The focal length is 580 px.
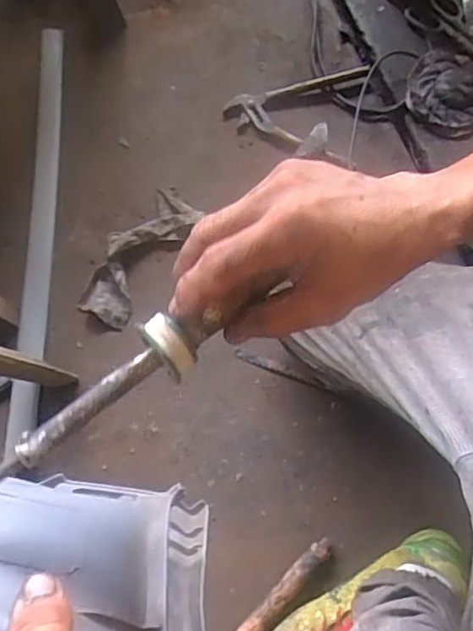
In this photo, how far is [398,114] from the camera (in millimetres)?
893

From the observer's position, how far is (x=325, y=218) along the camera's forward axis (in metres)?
0.26

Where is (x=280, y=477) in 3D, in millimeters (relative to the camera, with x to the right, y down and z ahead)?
(59, 209, 769)

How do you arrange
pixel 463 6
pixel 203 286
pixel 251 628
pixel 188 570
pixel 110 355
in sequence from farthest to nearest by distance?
1. pixel 463 6
2. pixel 110 355
3. pixel 251 628
4. pixel 188 570
5. pixel 203 286

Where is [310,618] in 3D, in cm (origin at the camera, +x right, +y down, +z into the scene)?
(8.5, 33.6, 67.0)

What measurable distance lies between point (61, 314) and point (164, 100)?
405mm

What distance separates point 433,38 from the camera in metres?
0.91

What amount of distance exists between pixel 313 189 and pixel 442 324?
1.189ft

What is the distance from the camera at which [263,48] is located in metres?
0.97

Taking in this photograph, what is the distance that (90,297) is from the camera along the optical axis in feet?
2.81

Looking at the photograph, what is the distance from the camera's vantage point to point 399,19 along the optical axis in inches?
36.41

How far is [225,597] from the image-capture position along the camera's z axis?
28.90 inches

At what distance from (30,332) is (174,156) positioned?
13.49 inches

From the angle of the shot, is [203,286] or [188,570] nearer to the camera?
[203,286]

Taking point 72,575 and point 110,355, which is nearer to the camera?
point 72,575

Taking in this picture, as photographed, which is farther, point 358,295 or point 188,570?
point 188,570

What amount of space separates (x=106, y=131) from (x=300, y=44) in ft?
1.19

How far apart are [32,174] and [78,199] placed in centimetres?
22.4

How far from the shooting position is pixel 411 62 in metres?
0.90

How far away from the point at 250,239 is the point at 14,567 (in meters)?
0.19

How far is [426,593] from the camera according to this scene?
0.58 meters

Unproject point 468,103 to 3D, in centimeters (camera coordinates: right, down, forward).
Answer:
(37.0, -33.9, 87.3)

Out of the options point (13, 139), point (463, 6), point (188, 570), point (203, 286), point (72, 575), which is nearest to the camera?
point (203, 286)
